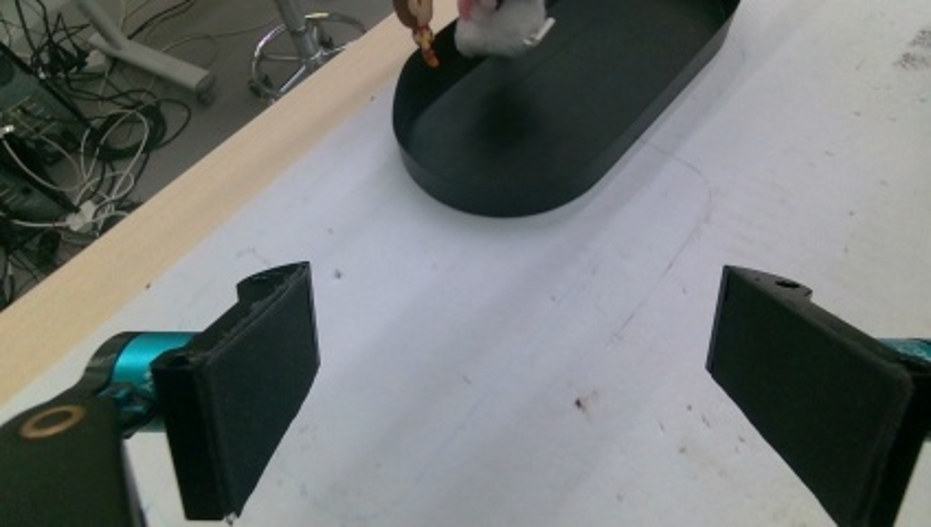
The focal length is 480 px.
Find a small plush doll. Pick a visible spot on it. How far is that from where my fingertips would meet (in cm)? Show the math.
Where the fingertips would meet: pixel (506, 295), depth: about 11.4 cm
Small plush doll: pixel (501, 27), depth: about 29.0 cm
Ahead = object depth - fingertip depth = 29.0 - 11.4 = 17.6 cm
Right of the fingertips: about 1.2 cm
Down from the fingertips: about -15.2 cm
Straight-line distance = sqrt(ahead^2 + right^2 + down^2) = sqrt(17.6^2 + 1.2^2 + (-15.2)^2) = 23.3 cm
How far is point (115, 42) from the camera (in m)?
1.359
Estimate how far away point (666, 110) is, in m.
0.321
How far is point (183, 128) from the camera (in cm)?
128.2
